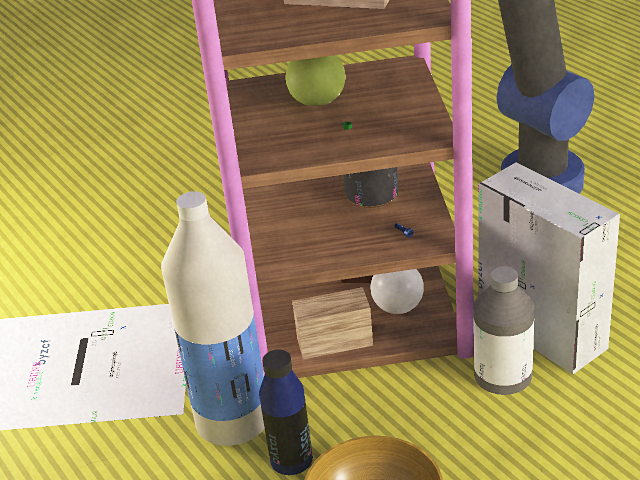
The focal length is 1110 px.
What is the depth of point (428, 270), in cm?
147.4
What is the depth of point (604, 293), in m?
1.280
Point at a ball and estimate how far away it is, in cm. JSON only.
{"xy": [397, 290], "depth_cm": 136.5}
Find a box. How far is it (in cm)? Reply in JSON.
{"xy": [552, 259], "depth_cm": 125.1}
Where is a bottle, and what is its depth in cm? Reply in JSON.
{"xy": [503, 335], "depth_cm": 124.4}
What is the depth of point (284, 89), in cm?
132.1
